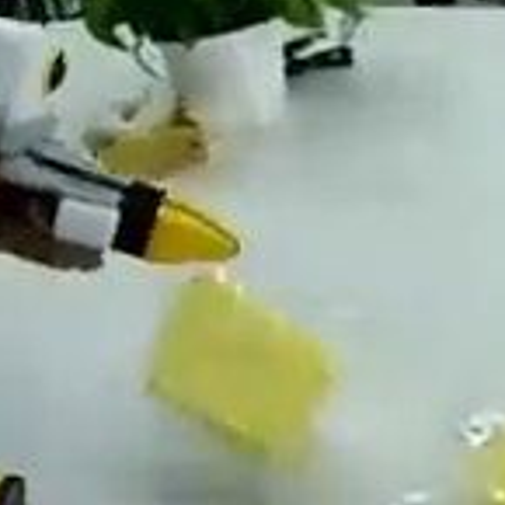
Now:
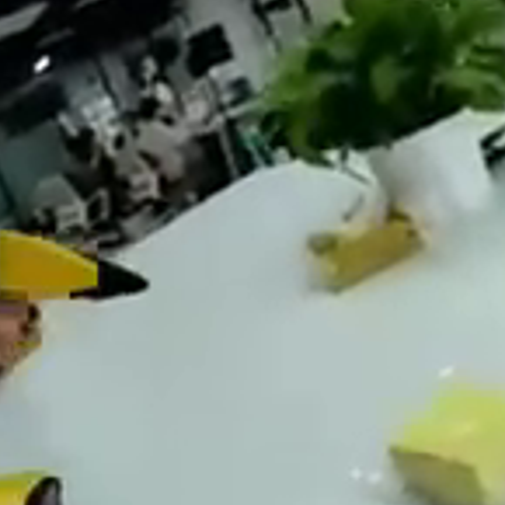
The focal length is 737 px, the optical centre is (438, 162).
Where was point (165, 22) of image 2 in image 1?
out of view
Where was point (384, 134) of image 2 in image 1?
[188, 31]
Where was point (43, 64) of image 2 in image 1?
out of view
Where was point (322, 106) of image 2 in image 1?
out of view
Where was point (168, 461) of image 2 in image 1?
out of view
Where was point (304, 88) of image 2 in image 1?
out of view
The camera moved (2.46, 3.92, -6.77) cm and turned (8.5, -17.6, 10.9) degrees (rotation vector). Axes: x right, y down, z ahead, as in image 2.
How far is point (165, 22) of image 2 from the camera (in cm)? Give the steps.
Same point in image 1: out of view, so can't triangulate
Estimated depth ≈ 576.8 cm
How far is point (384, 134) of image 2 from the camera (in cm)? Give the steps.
Same point in image 1: (188, 31)
Lens distortion: too large to triangulate
Estimated depth ≈ 93.0 cm
